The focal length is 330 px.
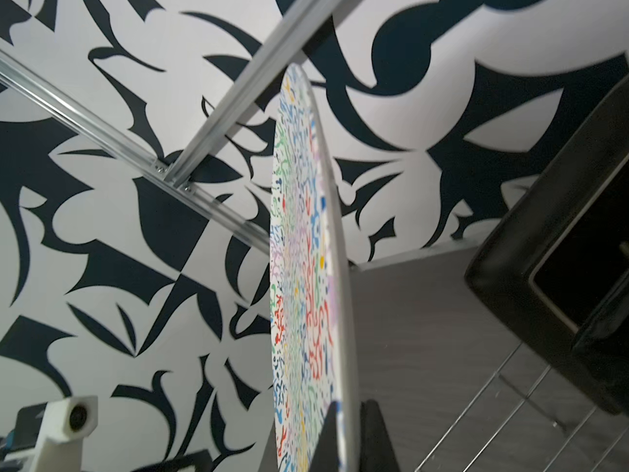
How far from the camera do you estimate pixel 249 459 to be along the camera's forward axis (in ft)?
2.382

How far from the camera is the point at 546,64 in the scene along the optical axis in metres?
0.314

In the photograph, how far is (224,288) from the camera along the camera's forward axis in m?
0.767

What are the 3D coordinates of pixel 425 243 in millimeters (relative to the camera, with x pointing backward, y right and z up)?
(-630, 223, -14)

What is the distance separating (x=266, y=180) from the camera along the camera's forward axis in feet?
2.136

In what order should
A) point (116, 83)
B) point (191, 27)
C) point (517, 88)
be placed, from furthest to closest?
point (116, 83) > point (191, 27) > point (517, 88)

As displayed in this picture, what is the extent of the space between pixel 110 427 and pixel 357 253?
533mm

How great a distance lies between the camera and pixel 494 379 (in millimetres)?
393

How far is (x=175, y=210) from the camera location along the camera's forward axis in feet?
2.424

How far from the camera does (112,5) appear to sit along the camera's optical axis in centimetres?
44.4

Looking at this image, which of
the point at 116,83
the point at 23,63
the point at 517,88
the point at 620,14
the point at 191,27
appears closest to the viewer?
the point at 620,14

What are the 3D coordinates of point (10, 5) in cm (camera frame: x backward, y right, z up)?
(-50.4, -41.7, 30.2)

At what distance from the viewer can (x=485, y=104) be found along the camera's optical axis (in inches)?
14.65

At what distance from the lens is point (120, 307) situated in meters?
0.648

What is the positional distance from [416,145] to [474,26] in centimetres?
16.5

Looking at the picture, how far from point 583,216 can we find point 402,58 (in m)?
0.253

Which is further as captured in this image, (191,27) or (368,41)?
(191,27)

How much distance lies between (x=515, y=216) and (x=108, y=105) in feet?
2.195

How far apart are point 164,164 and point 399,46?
1.767 feet

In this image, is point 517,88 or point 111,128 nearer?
point 517,88

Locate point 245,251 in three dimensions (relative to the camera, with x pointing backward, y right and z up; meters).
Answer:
(-0.815, -0.162, -0.034)

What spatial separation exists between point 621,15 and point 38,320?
83.9cm

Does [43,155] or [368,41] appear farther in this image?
[43,155]
